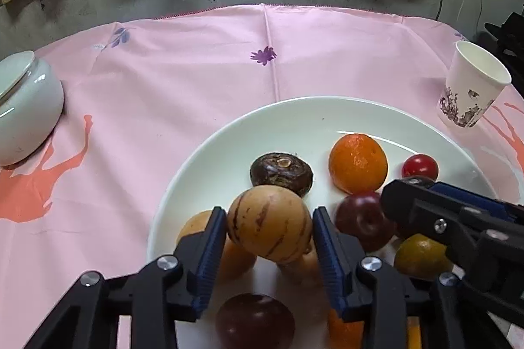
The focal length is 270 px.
Would a 76 millimeters slot accommodate the tan striped fruit at (269, 221) widthwise? Format: JSON
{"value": true}
Q: distance between the paper cup at (476, 80) and the tan striped fruit at (269, 221) (mm)? Format: JSON
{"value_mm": 232}
How far away does the white plate sit from the point where this was shot (mm)? Format: JSON
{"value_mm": 183}
